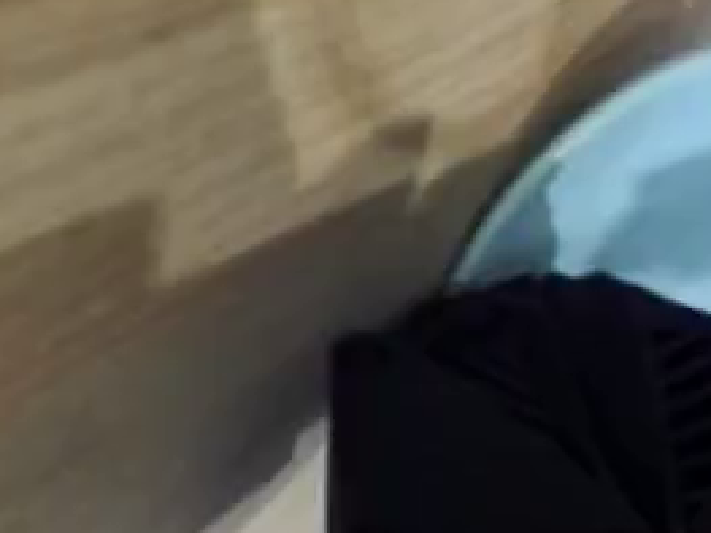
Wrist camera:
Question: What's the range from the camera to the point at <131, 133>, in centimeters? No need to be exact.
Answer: 10 centimeters

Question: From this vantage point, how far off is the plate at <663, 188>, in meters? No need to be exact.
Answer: 0.20 meters

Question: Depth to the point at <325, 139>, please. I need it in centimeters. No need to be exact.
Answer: 13 centimeters

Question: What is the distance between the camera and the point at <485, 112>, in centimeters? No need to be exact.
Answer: 17 centimeters

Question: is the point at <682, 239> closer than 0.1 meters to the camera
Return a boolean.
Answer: false

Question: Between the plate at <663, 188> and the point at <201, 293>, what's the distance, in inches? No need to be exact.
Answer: 5 inches

